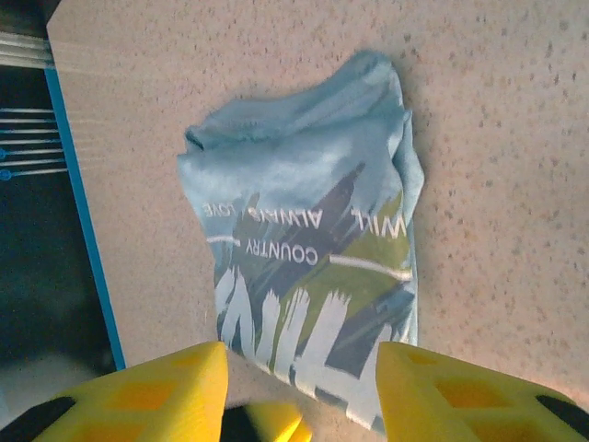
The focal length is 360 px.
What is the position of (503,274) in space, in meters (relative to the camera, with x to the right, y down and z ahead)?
(0.115, 0.028, 0.197)

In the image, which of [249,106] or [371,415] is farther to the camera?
[249,106]

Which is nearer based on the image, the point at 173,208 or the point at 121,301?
the point at 173,208

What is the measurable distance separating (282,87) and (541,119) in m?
0.175

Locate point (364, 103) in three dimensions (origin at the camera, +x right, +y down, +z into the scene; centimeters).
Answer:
(4.1, -7.1, 21.2)

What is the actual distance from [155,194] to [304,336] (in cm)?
28.5

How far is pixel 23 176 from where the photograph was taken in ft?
2.072

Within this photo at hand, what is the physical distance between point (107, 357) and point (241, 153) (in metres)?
0.646

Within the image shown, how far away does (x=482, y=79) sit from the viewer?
0.610 ft

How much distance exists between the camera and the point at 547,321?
0.187 m

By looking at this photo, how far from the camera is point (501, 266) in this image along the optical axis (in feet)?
0.648

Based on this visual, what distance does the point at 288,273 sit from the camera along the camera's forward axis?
10.73 inches

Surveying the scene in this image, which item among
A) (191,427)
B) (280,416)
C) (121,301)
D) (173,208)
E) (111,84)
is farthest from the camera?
(121,301)

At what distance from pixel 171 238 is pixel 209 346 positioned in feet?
1.251

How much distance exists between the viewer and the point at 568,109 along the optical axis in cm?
16.5

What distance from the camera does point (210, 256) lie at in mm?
392

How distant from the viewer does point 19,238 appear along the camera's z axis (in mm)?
624

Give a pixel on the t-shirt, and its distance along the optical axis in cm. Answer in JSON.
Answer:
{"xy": [313, 267], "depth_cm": 25.6}
